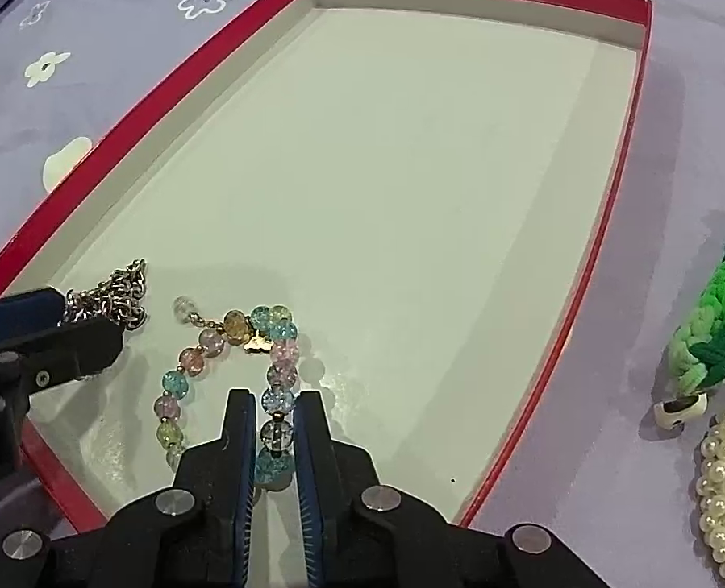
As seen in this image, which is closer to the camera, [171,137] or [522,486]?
[522,486]

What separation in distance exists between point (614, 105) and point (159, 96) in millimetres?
217

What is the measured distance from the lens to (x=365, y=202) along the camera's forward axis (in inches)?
7.18

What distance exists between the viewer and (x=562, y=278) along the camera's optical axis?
14.8 centimetres

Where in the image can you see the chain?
(114, 300)

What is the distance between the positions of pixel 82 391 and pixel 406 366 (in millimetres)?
120

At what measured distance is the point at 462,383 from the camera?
5.41 inches

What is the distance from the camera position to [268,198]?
19.5 centimetres

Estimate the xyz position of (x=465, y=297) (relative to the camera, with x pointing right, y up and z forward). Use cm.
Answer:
(3.2, -0.1, 15.2)

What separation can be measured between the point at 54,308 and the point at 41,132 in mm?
165

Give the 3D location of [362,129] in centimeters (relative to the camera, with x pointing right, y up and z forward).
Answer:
(0.2, 7.0, 20.6)

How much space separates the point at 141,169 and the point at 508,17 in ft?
0.682

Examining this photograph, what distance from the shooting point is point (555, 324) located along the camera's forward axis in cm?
14.0

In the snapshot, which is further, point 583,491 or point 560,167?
point 560,167

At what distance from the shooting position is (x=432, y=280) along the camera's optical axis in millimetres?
158

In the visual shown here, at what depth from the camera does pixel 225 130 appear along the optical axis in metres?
0.228

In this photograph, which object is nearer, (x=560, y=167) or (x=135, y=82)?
(x=560, y=167)

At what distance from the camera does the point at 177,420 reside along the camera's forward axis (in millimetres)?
149
